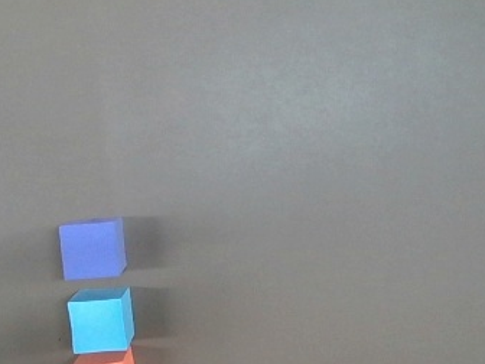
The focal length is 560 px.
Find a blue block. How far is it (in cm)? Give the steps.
Pixel: (93, 244)
Opposite edges: (61, 251), (124, 246)
Size in pixels = √((124 − 61)² + (251 − 246)²) = 63 px
Physical size ≈ 6.9 cm
Distance from the camera = focal length × physical size / size in pixels = 560 × 6.9 / 63 = 61.3 cm
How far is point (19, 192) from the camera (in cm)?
66.3
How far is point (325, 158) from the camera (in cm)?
64.3
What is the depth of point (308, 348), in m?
0.68
